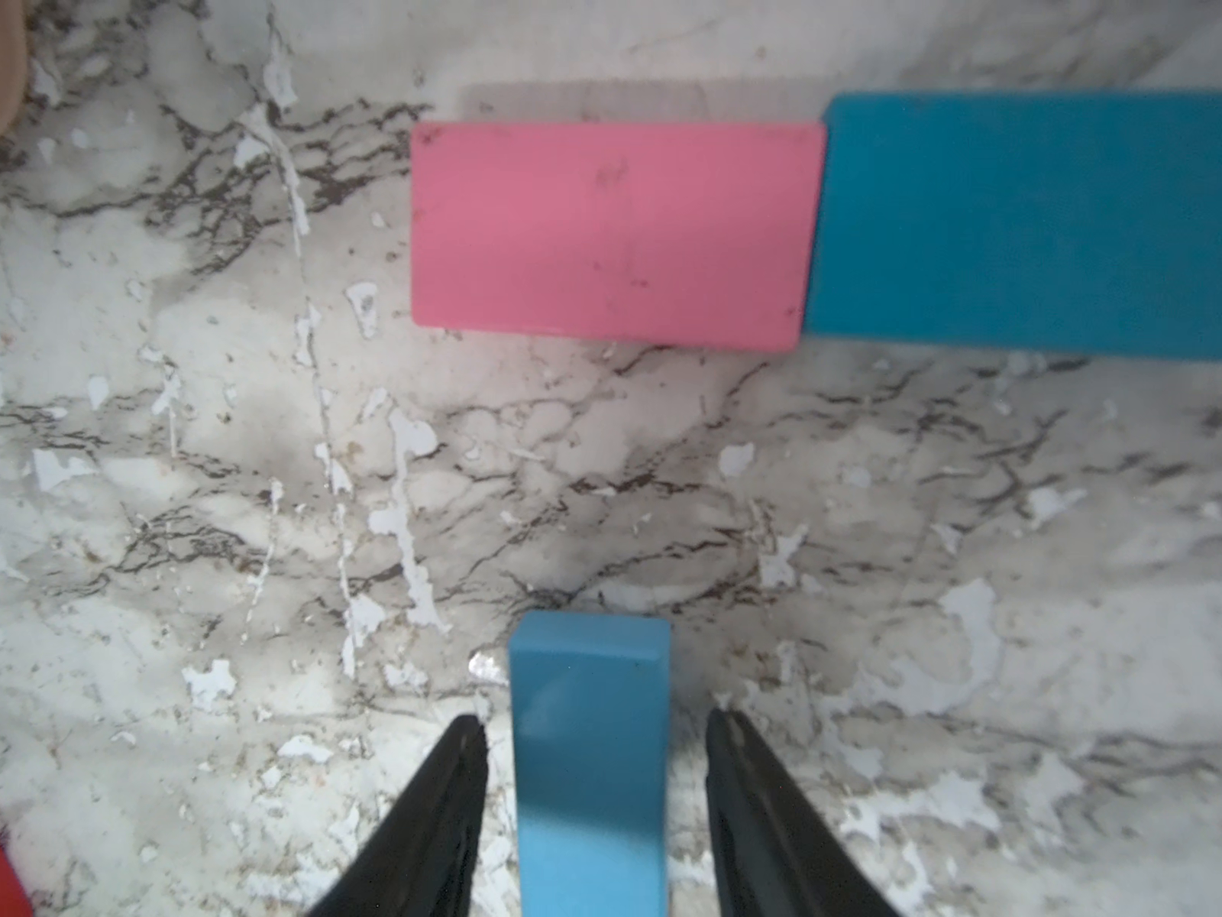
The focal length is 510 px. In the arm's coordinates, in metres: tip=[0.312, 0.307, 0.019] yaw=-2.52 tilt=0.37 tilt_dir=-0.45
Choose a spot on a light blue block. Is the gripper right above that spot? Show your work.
Light blue block: pixel (590, 762)
Where the gripper would land: (587, 748)
Error right in the picture ≈ 0.001 m
Error up in the picture ≈ 0.001 m
Picture right, in the arm's axes = (cos(yaw), sin(yaw)) = (cos(-2.52), sin(-2.52)) = (-0.813, -0.582)
Picture up, in the arm's axes = (-sin(yaw), cos(yaw)) = (0.582, -0.813)
Move = error right · picture right + error up · picture up = 0.001 · (-0.813, -0.582) + 0.001 · (0.582, -0.813) = (0.000, -0.001) m
New position = tip + move = (0.312, 0.307) + (0.000, -0.001) = (0.312, 0.306) m
Length of the move = √(0.000² + (-0.001)²) = 0.001 m
Lined up (within 0.02 m)? 0.001 < 0.02, so yes
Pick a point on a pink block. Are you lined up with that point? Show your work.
Pink block: pixel (613, 234)
Where the gripper would land: (587, 748)
Error right in the picture ≈ 0.004 m
Error up in the picture ≈ 0.083 m
Picture right, in the arm's axes = (cos(yaw), sin(yaw)) = (cos(-2.52), sin(-2.52)) = (-0.813, -0.582)
Picture up, in the arm's axes = (-sin(yaw), cos(yaw)) = (0.582, -0.813)
Move = error right · picture right + error up · picture up = 0.004 · (-0.813, -0.582) + 0.083 · (0.582, -0.813) = (0.045, -0.070) m
New position = tip + move = (0.312, 0.307) + (0.045, -0.070) = (0.357, 0.237) m
Length of the move = √(0.045² + (-0.070)²) = 0.083 m
Lined up (within 0.02 m)? 0.083 ≥ 0.02, so no
